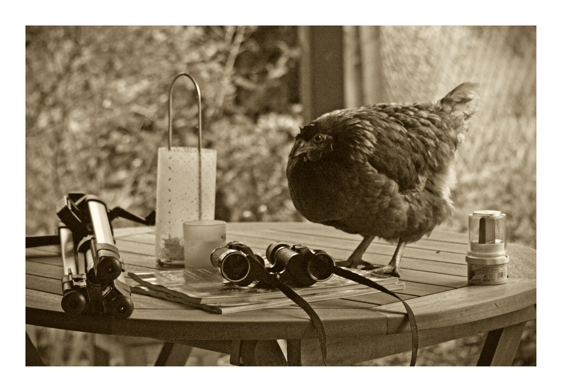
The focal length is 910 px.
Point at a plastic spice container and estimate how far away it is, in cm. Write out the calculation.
Location: (487, 248)
Edges: (487, 209), (487, 285)
Apparent size = 285 - 209 = 76 px
Actual size ~ 11.5 cm
Depth = focal length * actual size / apparent size = 910 * 11.5 / 76 = 137.7 cm
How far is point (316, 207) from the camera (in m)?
1.444
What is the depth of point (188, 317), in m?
1.221
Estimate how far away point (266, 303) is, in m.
1.261
